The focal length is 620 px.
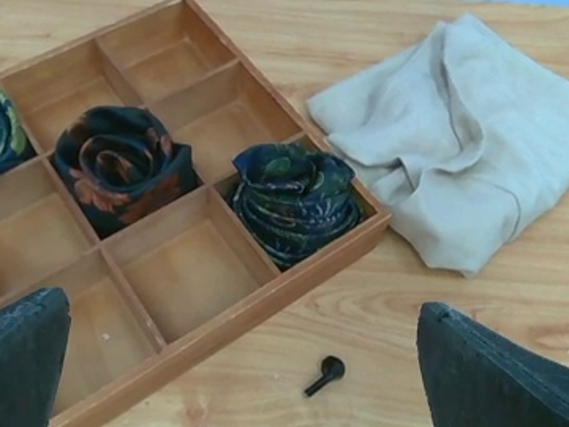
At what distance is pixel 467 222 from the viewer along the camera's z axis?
0.421m

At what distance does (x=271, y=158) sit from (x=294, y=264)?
69 millimetres

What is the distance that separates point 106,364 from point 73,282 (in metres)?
0.058

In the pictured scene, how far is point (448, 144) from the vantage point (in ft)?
1.557

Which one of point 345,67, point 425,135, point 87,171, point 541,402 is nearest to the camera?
point 541,402

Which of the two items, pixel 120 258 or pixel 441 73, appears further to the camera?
pixel 441 73

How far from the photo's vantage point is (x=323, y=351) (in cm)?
41.9

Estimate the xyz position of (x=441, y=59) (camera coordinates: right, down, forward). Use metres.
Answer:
(0.128, -0.126, 0.519)

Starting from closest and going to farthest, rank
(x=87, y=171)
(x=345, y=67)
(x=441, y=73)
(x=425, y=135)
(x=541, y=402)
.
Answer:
1. (x=541, y=402)
2. (x=87, y=171)
3. (x=425, y=135)
4. (x=441, y=73)
5. (x=345, y=67)

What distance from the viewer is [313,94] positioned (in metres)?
0.536

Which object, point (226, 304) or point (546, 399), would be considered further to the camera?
point (226, 304)

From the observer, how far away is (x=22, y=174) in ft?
1.373

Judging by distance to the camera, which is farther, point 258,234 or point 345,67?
point 345,67

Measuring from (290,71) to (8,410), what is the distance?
1.536 feet

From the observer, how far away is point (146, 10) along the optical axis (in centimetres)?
50.3

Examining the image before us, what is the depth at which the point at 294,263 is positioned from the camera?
40.8cm

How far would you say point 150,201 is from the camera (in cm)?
39.3

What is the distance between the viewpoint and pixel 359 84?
1.679 feet

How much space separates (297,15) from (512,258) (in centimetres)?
29.4

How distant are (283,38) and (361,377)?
0.314 metres

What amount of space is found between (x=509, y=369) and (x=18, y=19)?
1.867 feet

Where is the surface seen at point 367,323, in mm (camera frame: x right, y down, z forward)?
(57, 77, 433)

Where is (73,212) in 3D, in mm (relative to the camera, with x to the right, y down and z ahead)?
(-146, -1, 419)
